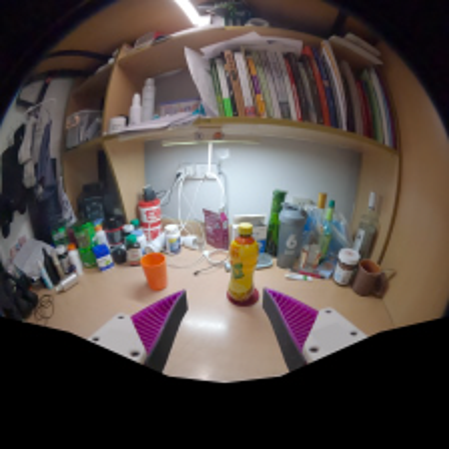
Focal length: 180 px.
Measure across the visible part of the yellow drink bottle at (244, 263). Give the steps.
Physical size ≈ 5.5 cm
Edge pixels: (231, 263), (255, 263)
Size in pixels = 255 − 231 = 24 px
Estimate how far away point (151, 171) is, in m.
0.832
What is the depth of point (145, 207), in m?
0.684
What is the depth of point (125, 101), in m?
0.474
